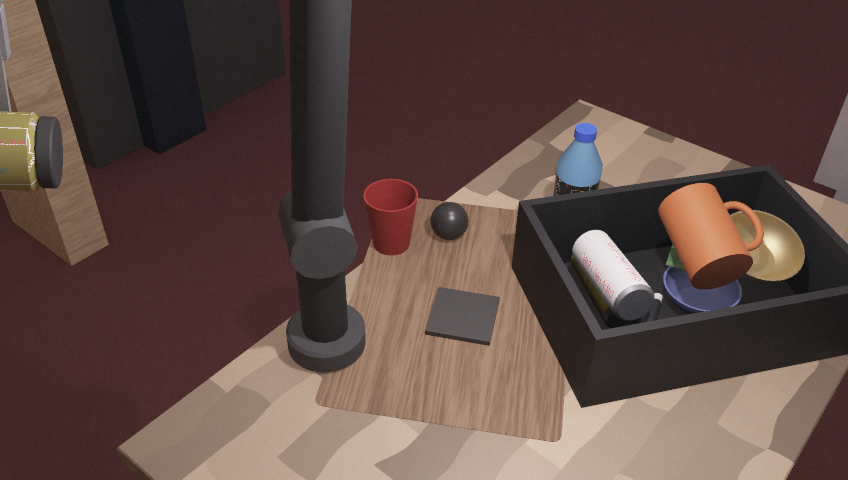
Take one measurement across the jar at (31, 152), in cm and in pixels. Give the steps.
Physical size ≈ 7.1 cm
Edges: (31, 113), (31, 190)
Size in the image = 190 - 113 = 77 px
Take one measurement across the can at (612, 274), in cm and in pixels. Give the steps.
Physical size ≈ 5.1 cm
Edges: (595, 287), (629, 262)
Size in the image = √((629 - 595)² + (287 - 262)²) = 42 px
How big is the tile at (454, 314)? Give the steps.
Physical size ≈ 8.5 cm
Edges: (431, 310), (494, 321)
Size in the image = √((494 - 431)² + (321 - 310)²) = 64 px
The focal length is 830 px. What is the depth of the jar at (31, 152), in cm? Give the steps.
Depth = focal length × physical size / size in the image = 830 × 7.1 / 77 = 76.5 cm
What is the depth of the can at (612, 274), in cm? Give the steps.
Depth = focal length × physical size / size in the image = 830 × 5.1 / 42 = 100.8 cm
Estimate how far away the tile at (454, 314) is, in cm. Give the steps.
Depth = focal length × physical size / size in the image = 830 × 8.5 / 64 = 110.2 cm
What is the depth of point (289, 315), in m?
1.986
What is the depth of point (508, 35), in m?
3.124
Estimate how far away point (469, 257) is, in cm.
120.8
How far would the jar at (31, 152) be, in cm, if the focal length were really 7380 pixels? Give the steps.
Depth = focal length × physical size / size in the image = 7380 × 7.1 / 77 = 680.5 cm
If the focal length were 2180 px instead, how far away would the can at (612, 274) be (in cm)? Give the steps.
Depth = focal length × physical size / size in the image = 2180 × 5.1 / 42 = 264.7 cm
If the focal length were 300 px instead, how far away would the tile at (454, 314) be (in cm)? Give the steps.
Depth = focal length × physical size / size in the image = 300 × 8.5 / 64 = 39.8 cm
